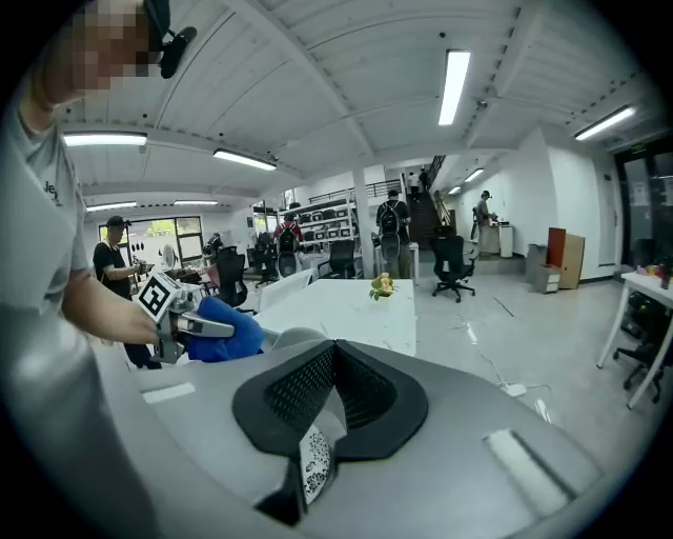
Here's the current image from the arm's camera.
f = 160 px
Input: Which one is closer to the lens, the surface at column 348, row 271 or the blue cloth @ column 233, row 334, in this image?
Output: The blue cloth @ column 233, row 334
Input: More than 4.3 metres between the camera and the surface at column 427, row 296?
Output: No
Input: Is the surface at column 453, row 177 nearer to the point the photo was taken from than the surface at column 232, row 155?
Output: No
